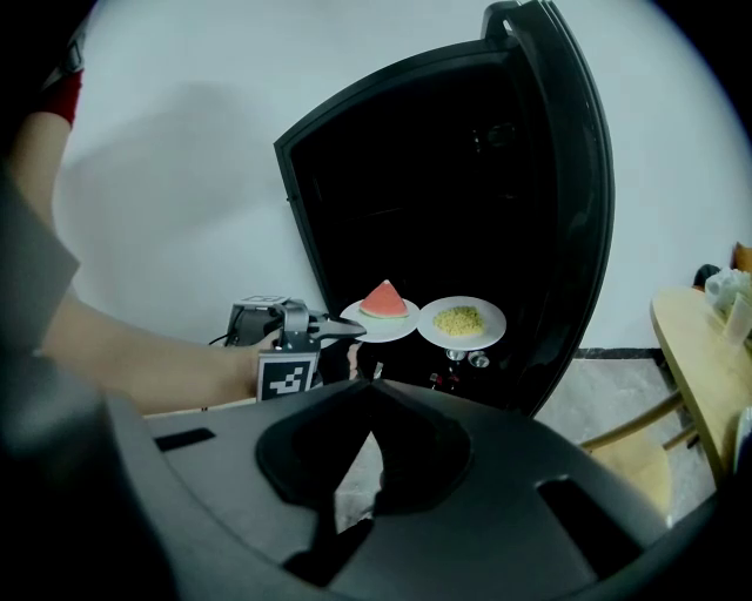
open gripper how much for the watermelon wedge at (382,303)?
Looks like 6.0 cm.
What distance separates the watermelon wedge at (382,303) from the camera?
I'd say 32.2 cm.
